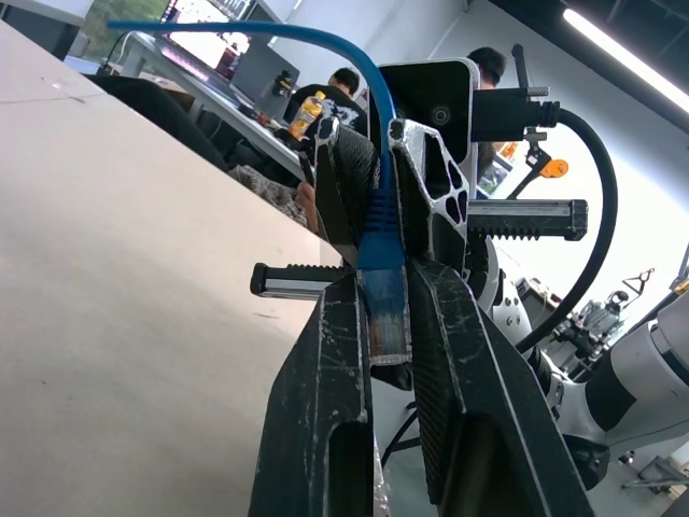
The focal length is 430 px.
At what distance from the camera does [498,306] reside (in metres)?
0.242

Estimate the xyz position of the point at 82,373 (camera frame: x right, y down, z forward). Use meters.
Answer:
(-0.121, 0.053, 0.195)

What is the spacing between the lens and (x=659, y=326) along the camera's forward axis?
0.913 ft

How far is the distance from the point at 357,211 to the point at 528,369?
0.159 feet

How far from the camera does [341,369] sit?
0.204 ft

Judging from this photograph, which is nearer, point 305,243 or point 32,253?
point 32,253

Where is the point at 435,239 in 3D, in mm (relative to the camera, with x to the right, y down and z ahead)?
(21, -5, 100)

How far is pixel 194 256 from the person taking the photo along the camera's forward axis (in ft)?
1.136

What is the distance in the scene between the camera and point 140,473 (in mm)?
172

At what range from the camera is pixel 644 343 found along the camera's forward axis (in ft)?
0.914

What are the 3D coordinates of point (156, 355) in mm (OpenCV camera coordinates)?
(-103, 53, 232)

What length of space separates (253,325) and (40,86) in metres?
0.358

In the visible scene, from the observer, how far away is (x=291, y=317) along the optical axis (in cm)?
36.5

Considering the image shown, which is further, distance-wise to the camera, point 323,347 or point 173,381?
point 173,381

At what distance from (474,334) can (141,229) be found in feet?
1.050

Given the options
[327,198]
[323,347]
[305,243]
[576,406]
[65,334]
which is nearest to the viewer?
[323,347]

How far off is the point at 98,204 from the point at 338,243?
295 mm

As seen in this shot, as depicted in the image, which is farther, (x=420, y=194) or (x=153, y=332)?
(x=153, y=332)

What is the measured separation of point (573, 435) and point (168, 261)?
313 millimetres

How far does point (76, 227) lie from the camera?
0.282 meters

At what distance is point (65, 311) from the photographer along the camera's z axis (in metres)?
0.218

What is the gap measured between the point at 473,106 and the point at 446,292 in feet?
0.324

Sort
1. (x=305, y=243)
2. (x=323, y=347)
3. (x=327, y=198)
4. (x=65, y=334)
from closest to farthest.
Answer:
(x=323, y=347) → (x=327, y=198) → (x=65, y=334) → (x=305, y=243)
